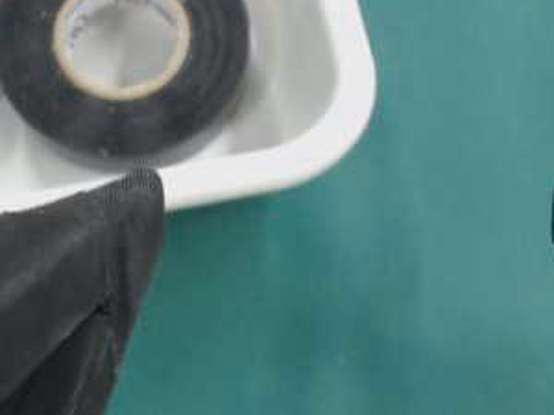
From the look of it, the spot at pixel column 13, row 23 is 32.1cm from the camera.
Of the spot at pixel column 32, row 142 and the spot at pixel column 61, row 382, nearest the camera position is the spot at pixel column 61, row 382.
Of the pair the spot at pixel column 115, row 325 and the spot at pixel column 331, row 248, the one farther out is the spot at pixel column 331, row 248.
A string stretched from the spot at pixel column 32, row 142 to the spot at pixel column 229, row 96 would measure 6.1cm.
The z-distance from the camera to the spot at pixel column 418, row 380 is 30.3cm.
The spot at pixel column 115, row 325 and the spot at pixel column 13, row 23 sit about 19.0cm from each other.
The segment joining the spot at pixel column 418, row 380 and the spot at pixel column 331, row 248 has a length of 4.4cm.
Measured from the camera, the spot at pixel column 229, row 96 is 31.9cm away.
